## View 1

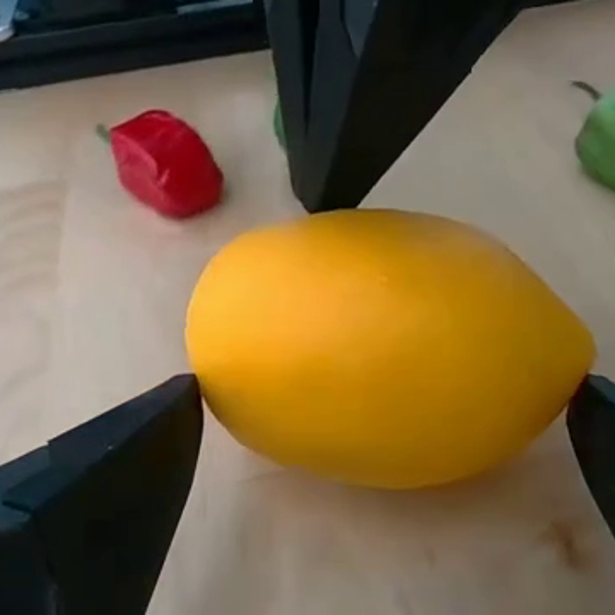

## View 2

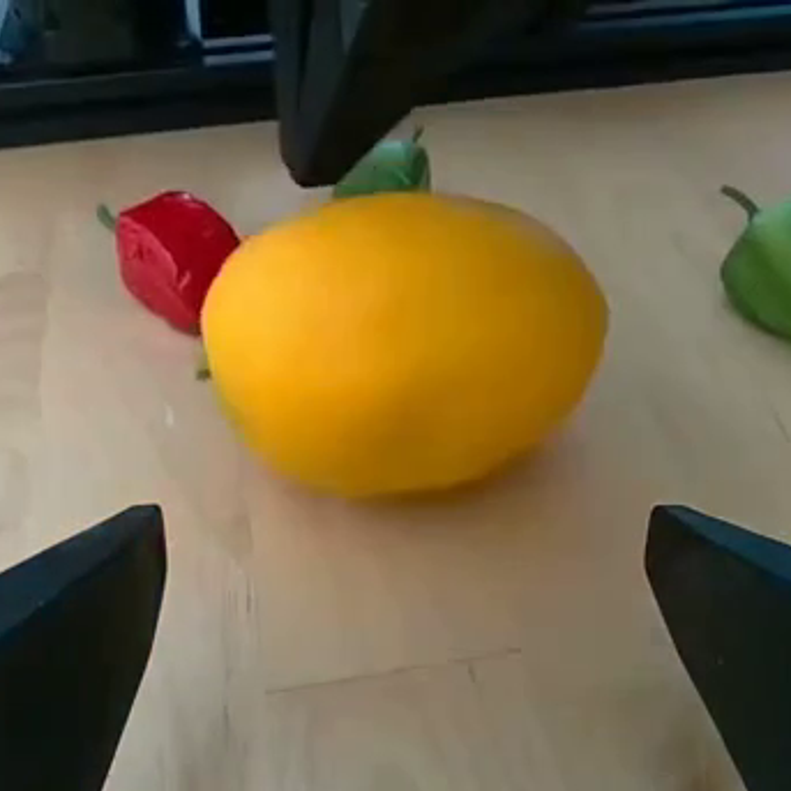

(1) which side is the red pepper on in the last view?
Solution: Left
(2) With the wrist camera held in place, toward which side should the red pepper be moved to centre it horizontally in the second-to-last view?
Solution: Right
